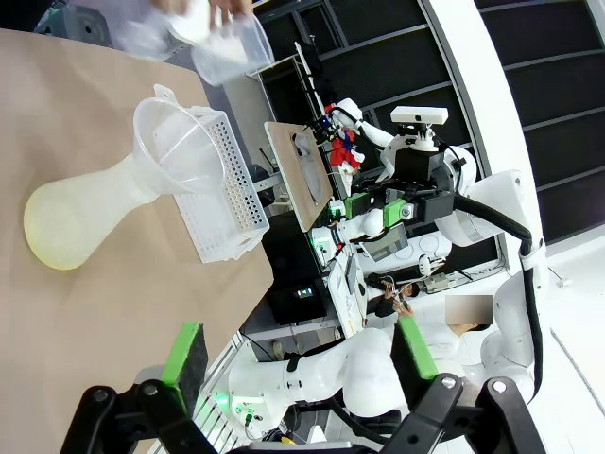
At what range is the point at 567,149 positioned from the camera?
3.675 m

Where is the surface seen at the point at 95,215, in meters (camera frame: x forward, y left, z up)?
(0.281, 0.193, 0.017)

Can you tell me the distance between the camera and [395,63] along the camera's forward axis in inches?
167.69

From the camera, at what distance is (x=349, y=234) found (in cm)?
185.5

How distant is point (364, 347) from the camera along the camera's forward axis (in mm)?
721

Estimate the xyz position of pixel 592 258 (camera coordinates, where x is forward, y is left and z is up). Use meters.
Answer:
(3.474, -4.024, -0.351)

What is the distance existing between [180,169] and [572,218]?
18.083ft

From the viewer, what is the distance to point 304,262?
6.377 ft

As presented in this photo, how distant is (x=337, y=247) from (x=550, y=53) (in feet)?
14.354

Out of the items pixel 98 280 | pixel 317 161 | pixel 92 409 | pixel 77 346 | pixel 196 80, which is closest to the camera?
pixel 92 409

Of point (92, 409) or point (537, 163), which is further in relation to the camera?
point (537, 163)

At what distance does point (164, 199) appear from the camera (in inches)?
22.14

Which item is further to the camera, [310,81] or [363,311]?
[310,81]

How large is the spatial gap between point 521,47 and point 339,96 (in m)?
2.737

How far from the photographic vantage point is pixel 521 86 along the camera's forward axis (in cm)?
363.7

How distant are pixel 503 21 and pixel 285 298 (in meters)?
4.527

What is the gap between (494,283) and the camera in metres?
4.124

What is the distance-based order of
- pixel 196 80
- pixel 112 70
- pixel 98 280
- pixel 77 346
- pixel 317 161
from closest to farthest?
pixel 77 346 < pixel 98 280 < pixel 112 70 < pixel 196 80 < pixel 317 161

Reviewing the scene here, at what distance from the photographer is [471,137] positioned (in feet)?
13.748

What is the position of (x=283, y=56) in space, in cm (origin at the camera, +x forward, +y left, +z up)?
(458.2, 25.9, 260.7)

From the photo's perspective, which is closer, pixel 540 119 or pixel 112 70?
pixel 112 70

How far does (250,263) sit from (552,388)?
9.927ft

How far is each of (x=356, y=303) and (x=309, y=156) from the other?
1060 mm
